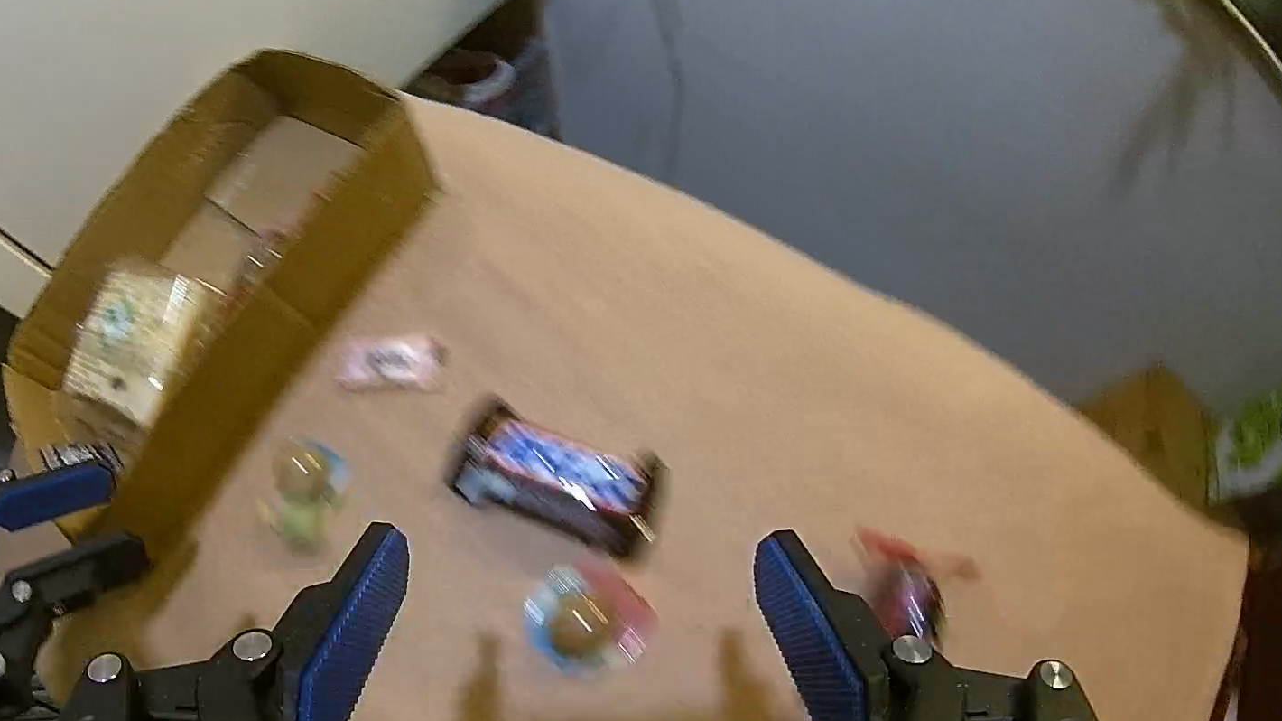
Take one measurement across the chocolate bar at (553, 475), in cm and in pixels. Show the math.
True span ≈ 8.0 cm
Endpoints: (459, 440), (652, 513)
Span in pixels = sqrt((652 - 459)^2 + (513 - 440)^2) = 206 px
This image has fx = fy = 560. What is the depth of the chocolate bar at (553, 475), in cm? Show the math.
Depth = focal length * true span / span in pixels = 560 * 8.0 / 206 = 21.7 cm
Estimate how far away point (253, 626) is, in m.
0.205
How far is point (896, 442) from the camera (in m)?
0.209
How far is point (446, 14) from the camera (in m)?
0.480
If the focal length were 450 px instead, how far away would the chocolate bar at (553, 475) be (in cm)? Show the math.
Depth = focal length * true span / span in pixels = 450 * 8.0 / 206 = 17.5 cm
